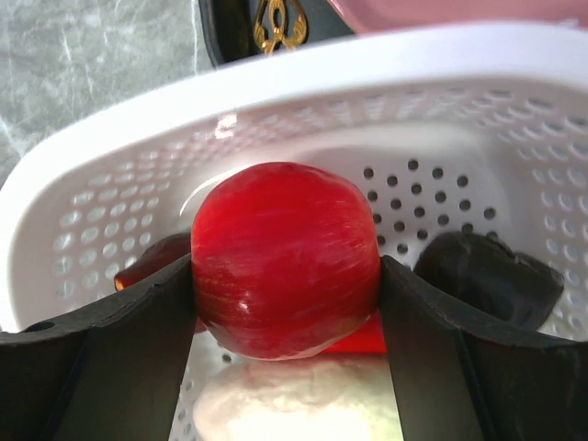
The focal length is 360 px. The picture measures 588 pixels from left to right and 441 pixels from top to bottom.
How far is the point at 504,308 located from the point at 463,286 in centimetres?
1.5

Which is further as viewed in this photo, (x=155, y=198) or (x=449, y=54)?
(x=155, y=198)

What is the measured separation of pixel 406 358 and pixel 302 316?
33 mm

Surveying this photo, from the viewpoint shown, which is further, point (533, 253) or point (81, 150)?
point (533, 253)

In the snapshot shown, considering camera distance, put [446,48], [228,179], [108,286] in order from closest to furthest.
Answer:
[446,48], [228,179], [108,286]

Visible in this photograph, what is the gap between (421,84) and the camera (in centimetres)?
8.9

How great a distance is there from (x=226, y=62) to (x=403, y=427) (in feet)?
0.514

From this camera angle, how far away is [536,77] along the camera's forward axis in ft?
0.269

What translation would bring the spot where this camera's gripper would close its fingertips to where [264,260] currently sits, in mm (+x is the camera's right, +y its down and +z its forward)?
(-6, -5, -36)

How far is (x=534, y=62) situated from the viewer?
0.081 m

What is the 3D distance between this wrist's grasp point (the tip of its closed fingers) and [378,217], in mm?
61

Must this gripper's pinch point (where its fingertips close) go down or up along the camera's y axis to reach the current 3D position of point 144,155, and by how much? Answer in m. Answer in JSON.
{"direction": "up", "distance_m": 0.040}

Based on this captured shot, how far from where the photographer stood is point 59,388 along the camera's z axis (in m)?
0.063

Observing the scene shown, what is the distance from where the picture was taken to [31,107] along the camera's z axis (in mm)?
208

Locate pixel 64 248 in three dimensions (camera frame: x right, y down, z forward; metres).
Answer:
(-0.099, 0.013, 0.150)

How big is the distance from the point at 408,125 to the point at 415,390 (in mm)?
110

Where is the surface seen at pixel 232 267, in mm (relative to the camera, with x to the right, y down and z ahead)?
(-21, 16, 114)

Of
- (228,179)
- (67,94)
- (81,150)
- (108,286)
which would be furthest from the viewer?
(67,94)

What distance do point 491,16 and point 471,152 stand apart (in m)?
0.054

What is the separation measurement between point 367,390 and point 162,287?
0.106 metres

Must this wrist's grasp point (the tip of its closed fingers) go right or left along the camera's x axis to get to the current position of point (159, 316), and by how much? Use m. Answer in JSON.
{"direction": "left", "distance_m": 0.036}

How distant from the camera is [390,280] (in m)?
0.122

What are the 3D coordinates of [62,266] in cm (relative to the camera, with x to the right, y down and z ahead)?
(-10.2, 2.1, 15.4)

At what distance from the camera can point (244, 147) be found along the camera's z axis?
17.1 centimetres

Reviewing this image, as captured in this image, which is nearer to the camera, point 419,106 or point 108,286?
point 419,106

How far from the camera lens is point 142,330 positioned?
94mm

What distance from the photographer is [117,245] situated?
0.582 ft
